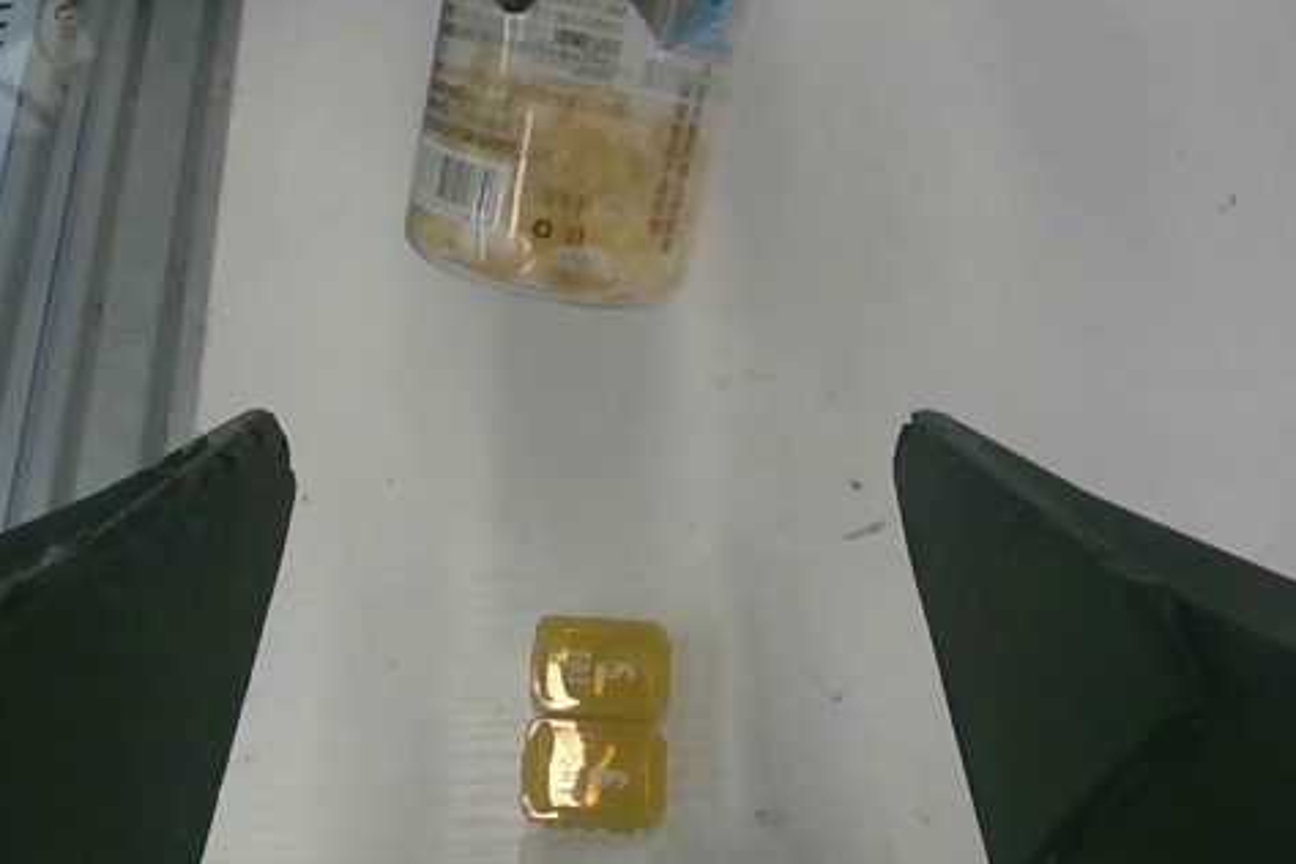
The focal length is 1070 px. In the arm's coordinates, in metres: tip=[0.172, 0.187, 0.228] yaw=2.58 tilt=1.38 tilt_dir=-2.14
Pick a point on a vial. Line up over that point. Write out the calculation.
Vial: pixel (567, 132)
Spot straight below the gripper: (587, 674)
Gap right in the image: about -0.005 m
Gap up in the image: about 0.047 m
Image right, in the arm's axes = (cos(yaw), sin(yaw)) = (cos(2.58), sin(2.58)) = (-0.846, 0.533)
Image up, in the arm's axes = (-sin(yaw), cos(yaw)) = (-0.533, -0.846)
Move = gap right * image right + gap up * image up = -0.005 * (-0.846, 0.533) + 0.047 * (-0.533, -0.846) = (-0.021, -0.042) m
Goal = tip + move = (0.172, 0.187) + (-0.021, -0.042) = (0.151, 0.145) m
Length of the move = sqrt((-0.021)^2 + (-0.042)^2) = 0.047 m
Lined up already (within 0.02 m)? 0.047 >= 0.02, so no
